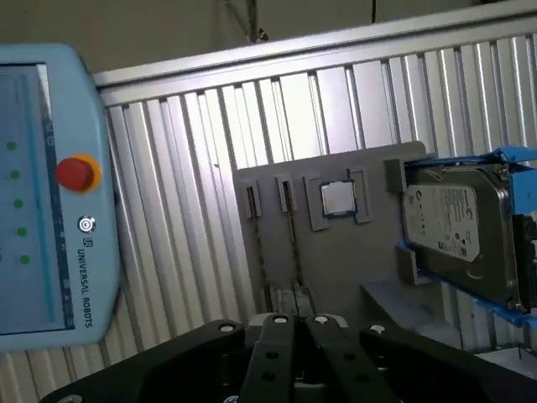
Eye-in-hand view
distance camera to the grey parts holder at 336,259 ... 357 millimeters
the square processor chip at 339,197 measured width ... 33 millimeters
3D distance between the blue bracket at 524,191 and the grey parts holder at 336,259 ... 189 millimeters
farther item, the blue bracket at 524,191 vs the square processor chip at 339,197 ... the square processor chip
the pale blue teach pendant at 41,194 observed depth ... 317 millimeters
